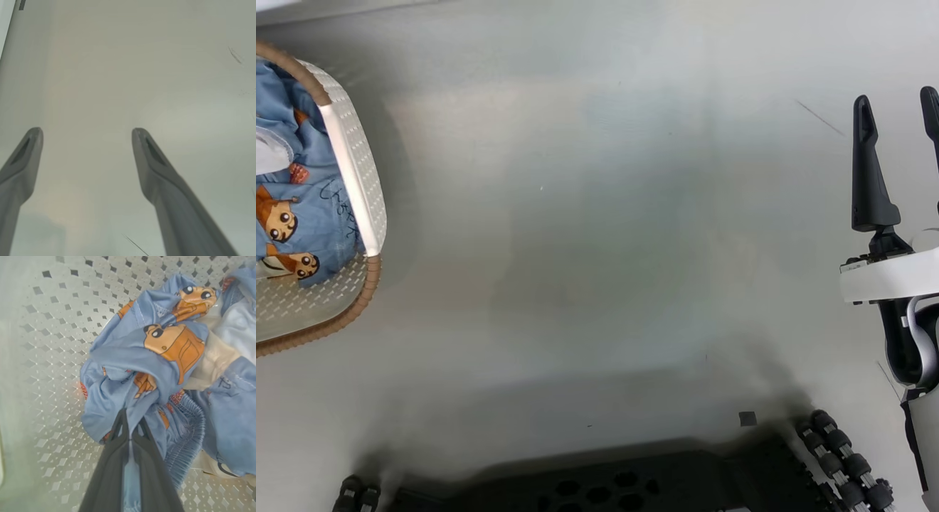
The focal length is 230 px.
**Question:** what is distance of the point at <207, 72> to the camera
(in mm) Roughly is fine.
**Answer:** Around 445 mm.

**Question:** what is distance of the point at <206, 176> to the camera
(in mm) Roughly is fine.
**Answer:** Around 344 mm.

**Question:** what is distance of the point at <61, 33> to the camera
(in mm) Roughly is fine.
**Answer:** Around 473 mm.

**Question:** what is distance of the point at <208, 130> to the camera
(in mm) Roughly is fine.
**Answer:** Around 383 mm.

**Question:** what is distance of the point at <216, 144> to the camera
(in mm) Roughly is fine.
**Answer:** Around 371 mm.

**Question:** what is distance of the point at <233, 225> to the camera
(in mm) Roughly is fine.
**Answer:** Around 314 mm.

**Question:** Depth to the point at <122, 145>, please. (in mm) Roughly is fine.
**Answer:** The camera is 354 mm from the point at <122, 145>.

